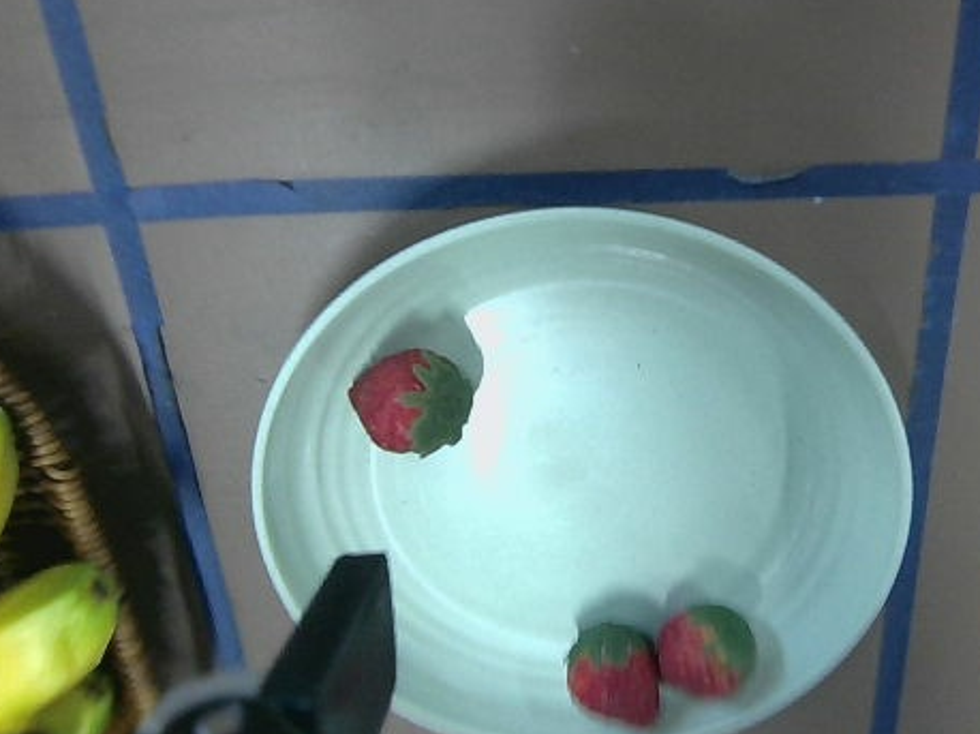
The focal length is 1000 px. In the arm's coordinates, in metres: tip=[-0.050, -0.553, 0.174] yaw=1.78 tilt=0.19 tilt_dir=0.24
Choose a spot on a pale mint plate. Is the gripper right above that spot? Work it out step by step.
Pale mint plate: pixel (683, 437)
Going straight down, the gripper lands at: (664, 282)
Offset right in the picture ≈ 0.006 m
Offset up in the picture ≈ -0.055 m
Picture right, in the arm's axes = (cos(yaw), sin(yaw)) = (cos(1.78), sin(1.78)) = (-0.208, 0.978)
Picture up, in the arm's axes = (-sin(yaw), cos(yaw)) = (-0.978, -0.208)
Move = offset right · picture right + offset up · picture up = 0.006 · (-0.208, 0.978) + (-0.055) · (-0.978, -0.208) = (0.053, 0.017) m
Target = tip + move = (-0.050, -0.553) + (0.053, 0.017) = (0.003, -0.536) m
Distance to move = √(0.053² + 0.017²) = 0.056 m
Lined up (within 0.02 m)? 0.056 ≥ 0.02, so no
